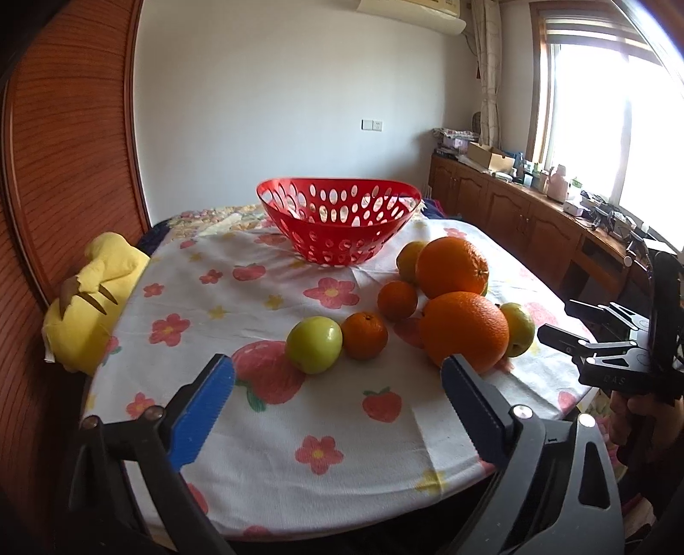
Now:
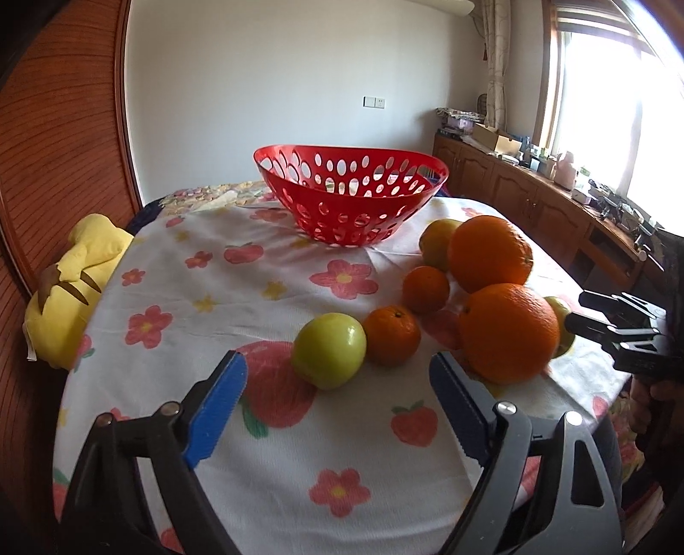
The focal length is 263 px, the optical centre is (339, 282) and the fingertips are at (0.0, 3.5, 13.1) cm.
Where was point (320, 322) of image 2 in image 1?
[306, 323]
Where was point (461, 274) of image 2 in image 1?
[426, 287]
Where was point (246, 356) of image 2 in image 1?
[251, 352]
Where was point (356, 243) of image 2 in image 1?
[343, 264]
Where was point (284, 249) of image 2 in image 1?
[282, 269]
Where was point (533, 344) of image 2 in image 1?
[481, 342]
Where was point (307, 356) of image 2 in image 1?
[296, 350]
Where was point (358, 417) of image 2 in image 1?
[336, 397]
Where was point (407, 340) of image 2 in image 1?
[375, 338]
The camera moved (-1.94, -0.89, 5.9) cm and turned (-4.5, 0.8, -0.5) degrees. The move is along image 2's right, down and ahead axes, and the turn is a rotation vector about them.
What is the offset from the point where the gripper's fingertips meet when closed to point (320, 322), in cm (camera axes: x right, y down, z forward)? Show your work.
Same point in image 1: (306, 323)
Lens distortion: small
Corrected for the turn = (306, 323) rotated by (4.5, -0.8, 0.5) degrees = (302, 302)
Disparity in y = 302 − 322 = -20 px
Pixels from centre = 302 − 282 = 20 px
Depth = (focal length × move down − pixels from centre × move ahead) ÷ disparity = (263 × (-0.89) − 20 × 5.9) ÷ (-20) = (-234.07 − 118) ÷ (-20) = -352.07 ÷ (-20) = 17.6 cm
Right of the camera = (x − centre x) × depth ÷ focal length = (320 − 339) × 17.6 ÷ 263 = -1.3 cm
Down from the camera = (y − centre y) × depth ÷ focal length = (322 − 282) × 17.6 ÷ 263 = 2.7 cm
From the fingertips = (right, down, depth) − fingertips = (-1.3, 2.7, 17.6) − (0.0, 3.5, 13.1) = (-1.3, -0.8, 4.5) cm
Between the fingers? no
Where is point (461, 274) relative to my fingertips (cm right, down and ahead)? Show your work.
Same point in image 1: (426, 287)
Lens distortion: too large to triangulate
Estimated depth ≈ 22.2 cm
Right of the camera ≈ 11.2 cm
Down from the camera ≈ -0.8 cm
From the fingertips = (right, down, depth) − fingertips = (11.2, -0.8, 22.2) − (0.0, 3.5, 13.1) = (11.2, -4.3, 9.1) cm
Between the fingers? no
